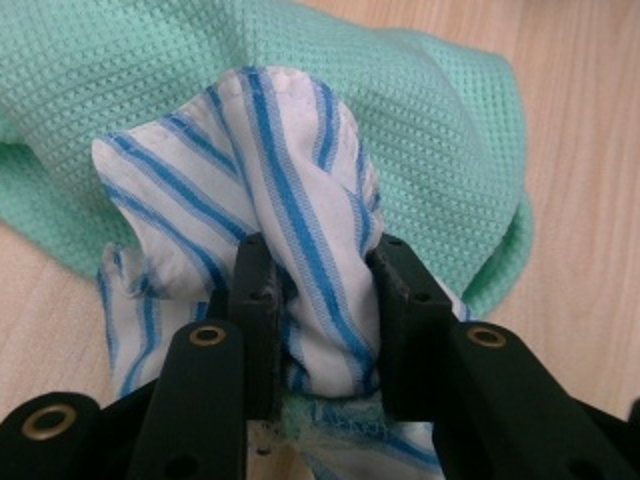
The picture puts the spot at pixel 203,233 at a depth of 9 centimeters.
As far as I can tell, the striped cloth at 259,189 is 9 centimeters from the camera.
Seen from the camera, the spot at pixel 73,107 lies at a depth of 9 centimeters.
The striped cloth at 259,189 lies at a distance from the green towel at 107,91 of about 4 centimeters.
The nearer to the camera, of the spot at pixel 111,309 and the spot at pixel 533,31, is the spot at pixel 111,309.
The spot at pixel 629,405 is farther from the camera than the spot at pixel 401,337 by 7 centimeters.
